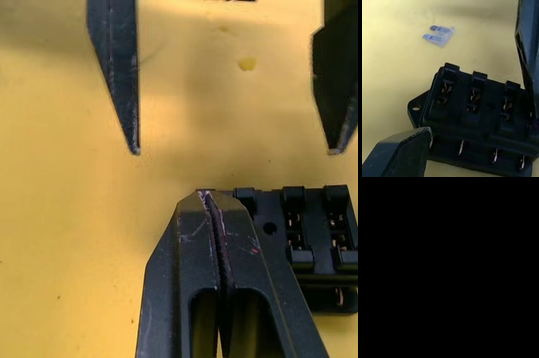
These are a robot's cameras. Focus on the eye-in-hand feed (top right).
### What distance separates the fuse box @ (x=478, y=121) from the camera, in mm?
118

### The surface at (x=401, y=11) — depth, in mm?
205

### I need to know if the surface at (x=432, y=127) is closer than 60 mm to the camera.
no

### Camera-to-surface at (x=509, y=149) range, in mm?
118

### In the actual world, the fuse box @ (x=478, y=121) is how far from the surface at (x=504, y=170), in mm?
29

